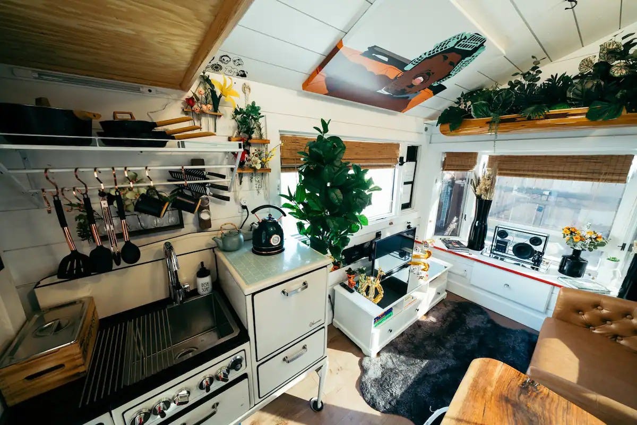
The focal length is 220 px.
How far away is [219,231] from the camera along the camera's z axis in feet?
4.78

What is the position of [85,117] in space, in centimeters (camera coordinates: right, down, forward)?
(-87, -35, 81)

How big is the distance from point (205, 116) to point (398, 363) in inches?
94.3

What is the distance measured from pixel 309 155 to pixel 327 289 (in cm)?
88

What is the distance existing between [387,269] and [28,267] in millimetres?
2487

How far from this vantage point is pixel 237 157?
3.79 feet

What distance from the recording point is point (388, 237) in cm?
230

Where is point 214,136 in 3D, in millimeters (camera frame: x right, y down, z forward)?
(-643, -466, 1341)

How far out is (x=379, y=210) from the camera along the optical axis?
2857 mm

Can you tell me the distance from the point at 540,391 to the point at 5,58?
8.73 ft

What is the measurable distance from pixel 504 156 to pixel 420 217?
1.20 m

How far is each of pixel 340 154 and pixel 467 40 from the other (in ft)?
3.73

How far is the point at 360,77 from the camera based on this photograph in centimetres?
163

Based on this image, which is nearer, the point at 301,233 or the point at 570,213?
the point at 301,233

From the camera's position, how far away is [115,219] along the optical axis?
1156 millimetres

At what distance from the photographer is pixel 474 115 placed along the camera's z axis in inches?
83.0

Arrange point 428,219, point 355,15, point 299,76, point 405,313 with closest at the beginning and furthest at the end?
1. point 355,15
2. point 299,76
3. point 405,313
4. point 428,219

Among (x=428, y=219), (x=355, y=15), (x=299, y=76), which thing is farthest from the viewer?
(x=428, y=219)

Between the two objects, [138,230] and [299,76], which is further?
[299,76]

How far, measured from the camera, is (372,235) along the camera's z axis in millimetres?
2498

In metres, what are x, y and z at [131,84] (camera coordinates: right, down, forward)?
(-0.93, -0.64, 1.08)

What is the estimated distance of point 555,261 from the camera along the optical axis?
8.29 feet

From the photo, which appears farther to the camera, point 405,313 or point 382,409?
point 405,313
